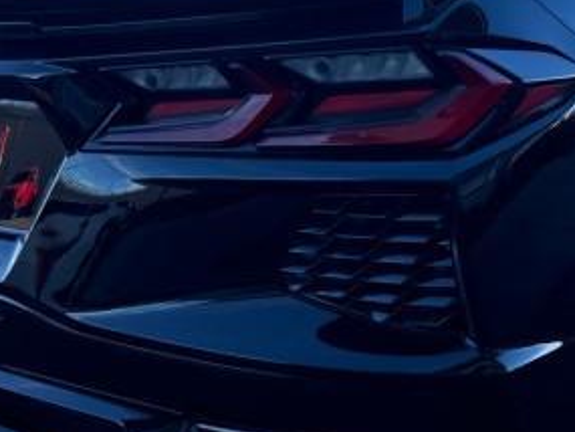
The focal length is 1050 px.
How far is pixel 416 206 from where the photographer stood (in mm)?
1520

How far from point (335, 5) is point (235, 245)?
39 centimetres

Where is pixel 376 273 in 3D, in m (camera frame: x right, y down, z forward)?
(0.13, 0.08, 1.55)

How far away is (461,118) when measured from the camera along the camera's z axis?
4.98 ft

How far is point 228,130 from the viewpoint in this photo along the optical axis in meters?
1.61

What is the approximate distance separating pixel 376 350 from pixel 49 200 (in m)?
0.60

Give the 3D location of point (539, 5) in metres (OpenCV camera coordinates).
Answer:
(0.41, -0.34, 1.66)

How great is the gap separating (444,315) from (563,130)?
0.34 metres

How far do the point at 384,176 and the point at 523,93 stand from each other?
9.9 inches

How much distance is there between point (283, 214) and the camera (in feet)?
5.15

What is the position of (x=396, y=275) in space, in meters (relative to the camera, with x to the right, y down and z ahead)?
(0.16, 0.09, 1.55)

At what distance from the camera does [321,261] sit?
1571mm

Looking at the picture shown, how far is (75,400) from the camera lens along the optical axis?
1779 millimetres

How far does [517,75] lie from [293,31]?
34 cm

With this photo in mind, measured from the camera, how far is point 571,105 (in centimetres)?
161

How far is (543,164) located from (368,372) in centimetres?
41

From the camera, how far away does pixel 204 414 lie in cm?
166

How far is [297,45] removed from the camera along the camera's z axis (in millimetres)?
1568
